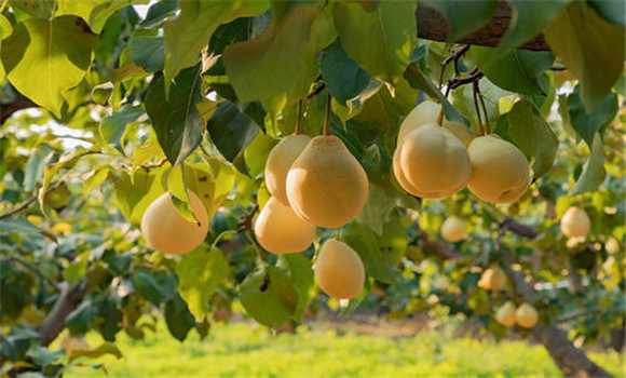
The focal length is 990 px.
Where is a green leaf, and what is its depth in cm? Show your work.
Location: (280, 58)
Edge pixels: (237, 96), (328, 15)
Span in pixels = sqrt((328 - 237)^2 + (96 - 15)^2) = 122 px
Actual span ≈ 10.0 cm
Depth = focal length * actual span / span in pixels = 990 * 10.0 / 122 = 81.1 cm
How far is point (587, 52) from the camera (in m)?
0.785
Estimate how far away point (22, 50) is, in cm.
101.5
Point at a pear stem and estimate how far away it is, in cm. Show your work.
Location: (477, 110)
Edge pixels: (474, 82), (480, 135)
Span in pixels = sqrt((480 - 474)^2 + (135 - 82)^2) = 53 px
Actual span ≈ 5.6 cm
Depth = focal length * actual span / span in pixels = 990 * 5.6 / 53 = 104.6 cm
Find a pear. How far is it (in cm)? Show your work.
Location: (327, 184)
Edge pixels: (321, 136), (332, 227)
Span in pixels = sqrt((332 - 321)^2 + (227 - 136)^2) = 92 px
Actual span ≈ 9.2 cm
Depth = focal length * actual span / span in pixels = 990 * 9.2 / 92 = 99.0 cm
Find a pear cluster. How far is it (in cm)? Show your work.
Location: (315, 204)
Edge pixels: (298, 135), (335, 297)
Span in pixels = sqrt((335 - 298)^2 + (297 - 135)^2) = 166 px
Actual span ≈ 17.0 cm
Depth = focal length * actual span / span in pixels = 990 * 17.0 / 166 = 101.4 cm
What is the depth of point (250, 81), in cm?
81.0
